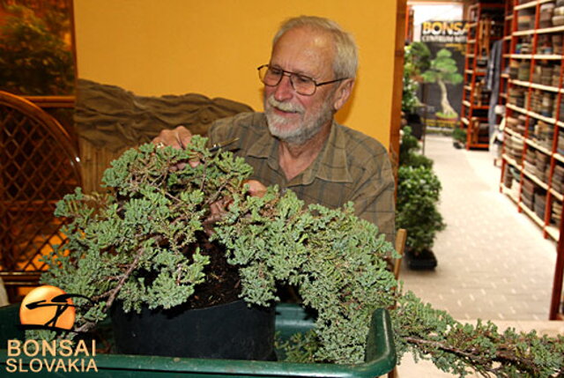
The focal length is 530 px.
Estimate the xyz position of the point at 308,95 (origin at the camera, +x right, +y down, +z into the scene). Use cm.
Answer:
(9, -30, 173)

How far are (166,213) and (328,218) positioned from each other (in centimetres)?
20

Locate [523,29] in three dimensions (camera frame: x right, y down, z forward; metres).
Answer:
(3.03, -2.00, 6.69)

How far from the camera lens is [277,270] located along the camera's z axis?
2.10 ft

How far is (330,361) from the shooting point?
29.2 inches

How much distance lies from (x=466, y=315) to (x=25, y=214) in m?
2.86

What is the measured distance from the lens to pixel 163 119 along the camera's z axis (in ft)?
8.64

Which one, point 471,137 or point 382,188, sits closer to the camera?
point 382,188

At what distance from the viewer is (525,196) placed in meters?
6.05

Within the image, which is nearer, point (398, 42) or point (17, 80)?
point (398, 42)

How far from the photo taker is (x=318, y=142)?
1860mm

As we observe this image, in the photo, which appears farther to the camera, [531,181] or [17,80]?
[531,181]

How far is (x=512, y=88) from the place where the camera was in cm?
708

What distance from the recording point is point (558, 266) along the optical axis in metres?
3.19

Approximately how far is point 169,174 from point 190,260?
132 mm

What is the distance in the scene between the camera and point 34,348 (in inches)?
22.6

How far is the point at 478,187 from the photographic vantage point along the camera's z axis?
285 inches

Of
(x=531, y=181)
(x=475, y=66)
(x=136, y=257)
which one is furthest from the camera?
(x=475, y=66)

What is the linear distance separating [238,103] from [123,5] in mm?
716

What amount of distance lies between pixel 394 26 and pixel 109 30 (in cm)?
137

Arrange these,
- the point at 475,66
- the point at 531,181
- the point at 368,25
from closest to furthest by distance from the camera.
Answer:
1. the point at 368,25
2. the point at 531,181
3. the point at 475,66

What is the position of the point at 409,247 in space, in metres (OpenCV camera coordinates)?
(1.09, 0.50, 4.55)

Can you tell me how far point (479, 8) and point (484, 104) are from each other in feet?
5.35
